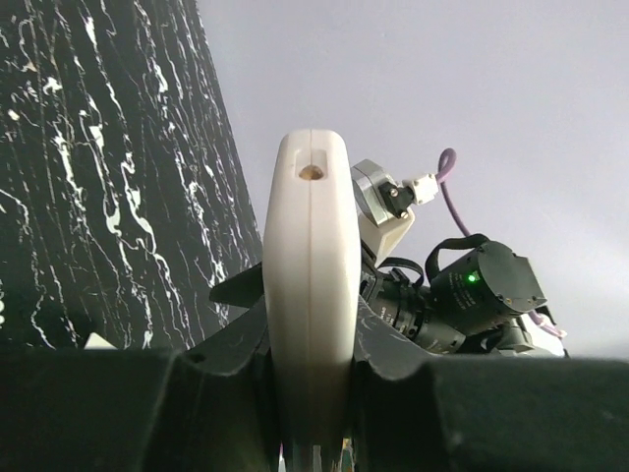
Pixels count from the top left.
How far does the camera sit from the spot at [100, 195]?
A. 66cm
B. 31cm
B

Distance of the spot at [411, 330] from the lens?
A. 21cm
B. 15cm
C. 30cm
C

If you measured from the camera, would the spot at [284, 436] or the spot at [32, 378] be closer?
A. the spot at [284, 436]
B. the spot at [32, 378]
B

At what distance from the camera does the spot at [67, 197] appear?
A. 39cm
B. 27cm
B

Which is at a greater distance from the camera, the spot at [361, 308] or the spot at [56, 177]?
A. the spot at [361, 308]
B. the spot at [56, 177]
B

